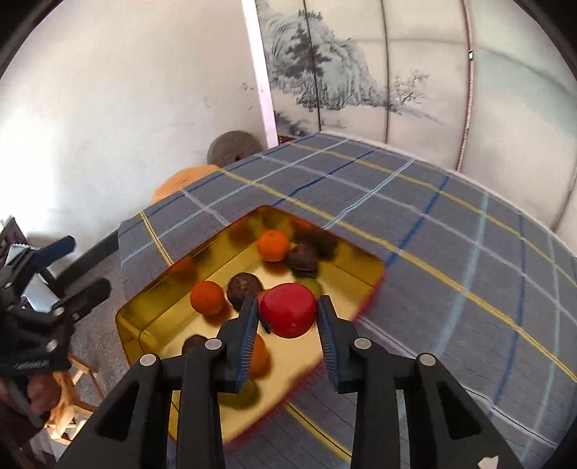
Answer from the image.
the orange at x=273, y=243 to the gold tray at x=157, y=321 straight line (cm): 17.3
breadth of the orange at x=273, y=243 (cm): 3.9
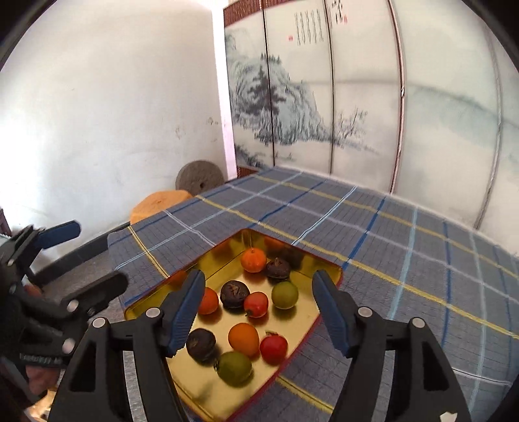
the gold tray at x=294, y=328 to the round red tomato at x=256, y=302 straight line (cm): 6.0
